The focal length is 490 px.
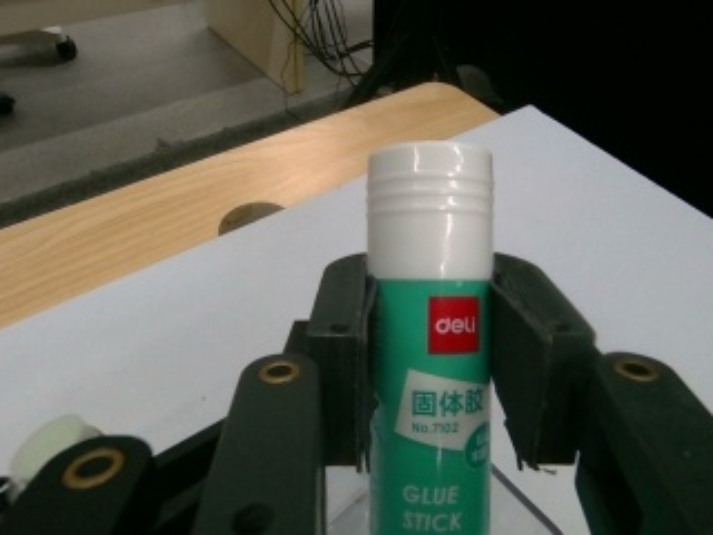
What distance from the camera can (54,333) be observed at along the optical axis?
236 millimetres

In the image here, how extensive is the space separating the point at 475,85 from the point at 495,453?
1353 millimetres

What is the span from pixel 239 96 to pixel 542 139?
4.344ft

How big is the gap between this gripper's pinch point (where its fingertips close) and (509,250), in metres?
0.195

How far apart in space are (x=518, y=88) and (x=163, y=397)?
128.9 cm

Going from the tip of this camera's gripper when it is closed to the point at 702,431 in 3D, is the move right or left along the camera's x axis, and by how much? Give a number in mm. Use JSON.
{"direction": "right", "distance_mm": 27}

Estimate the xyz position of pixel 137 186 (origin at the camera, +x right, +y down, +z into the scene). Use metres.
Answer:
(-0.151, -0.056, 0.340)

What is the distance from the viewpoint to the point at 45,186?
1.206 metres

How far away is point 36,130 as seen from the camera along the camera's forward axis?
1344mm

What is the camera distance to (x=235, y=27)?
1652 millimetres

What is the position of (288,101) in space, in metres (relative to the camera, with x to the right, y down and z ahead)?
(-0.210, -0.517, 1.514)

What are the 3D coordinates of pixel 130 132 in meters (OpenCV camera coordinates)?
(-0.626, -0.375, 1.365)

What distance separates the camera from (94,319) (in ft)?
0.796

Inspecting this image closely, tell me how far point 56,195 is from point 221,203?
1071 millimetres

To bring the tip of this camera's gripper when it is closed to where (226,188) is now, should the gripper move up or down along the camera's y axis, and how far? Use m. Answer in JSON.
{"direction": "up", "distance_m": 0.063}

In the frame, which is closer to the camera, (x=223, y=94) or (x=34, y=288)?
(x=34, y=288)

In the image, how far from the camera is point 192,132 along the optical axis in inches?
54.43

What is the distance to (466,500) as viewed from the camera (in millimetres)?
80

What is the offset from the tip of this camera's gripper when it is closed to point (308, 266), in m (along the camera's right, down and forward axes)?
(-0.041, -0.008, 0.160)

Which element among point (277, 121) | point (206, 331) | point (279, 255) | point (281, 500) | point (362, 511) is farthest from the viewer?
point (277, 121)

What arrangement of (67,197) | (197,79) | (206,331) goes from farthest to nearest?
(197,79) → (67,197) → (206,331)

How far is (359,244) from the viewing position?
286 millimetres

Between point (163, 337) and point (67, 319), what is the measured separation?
49mm

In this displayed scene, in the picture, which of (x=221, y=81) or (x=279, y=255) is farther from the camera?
(x=221, y=81)

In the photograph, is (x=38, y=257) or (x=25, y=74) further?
(x=25, y=74)

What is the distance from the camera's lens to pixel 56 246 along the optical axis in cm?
30.0

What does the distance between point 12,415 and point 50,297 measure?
84 millimetres
